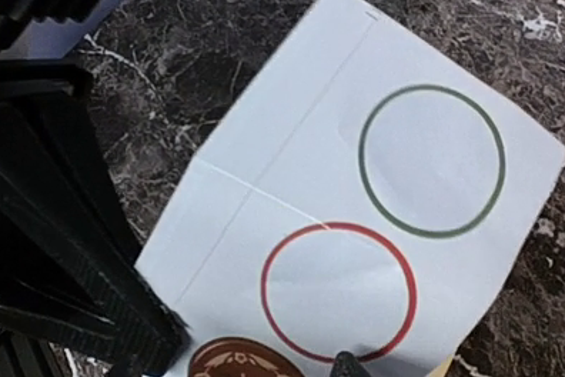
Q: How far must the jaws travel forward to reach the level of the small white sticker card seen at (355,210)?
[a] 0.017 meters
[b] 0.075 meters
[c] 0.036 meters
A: [a] 0.017 meters
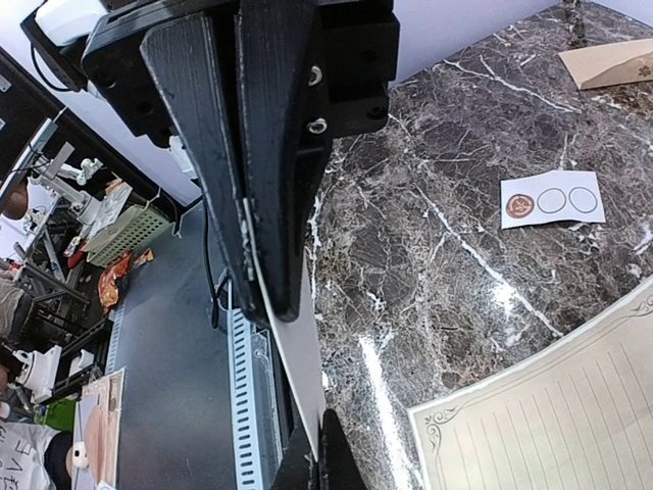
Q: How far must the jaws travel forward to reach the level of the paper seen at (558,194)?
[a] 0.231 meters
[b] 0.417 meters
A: [a] 0.231 meters
